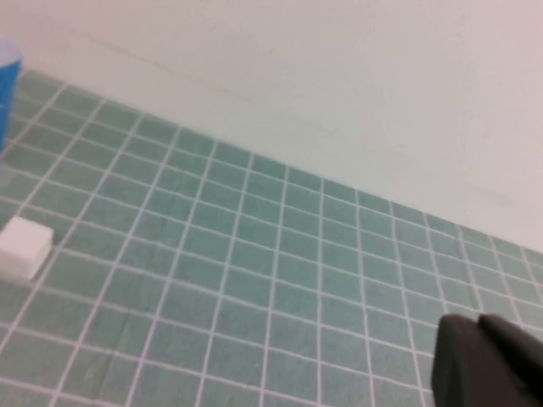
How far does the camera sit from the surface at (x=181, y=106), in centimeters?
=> 65.5
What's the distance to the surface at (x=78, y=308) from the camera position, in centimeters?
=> 42.0
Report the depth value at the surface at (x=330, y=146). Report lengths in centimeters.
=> 67.0
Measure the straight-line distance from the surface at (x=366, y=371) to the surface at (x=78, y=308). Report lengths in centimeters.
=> 25.9
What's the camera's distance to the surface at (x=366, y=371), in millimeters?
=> 473
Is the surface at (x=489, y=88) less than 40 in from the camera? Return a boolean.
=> True
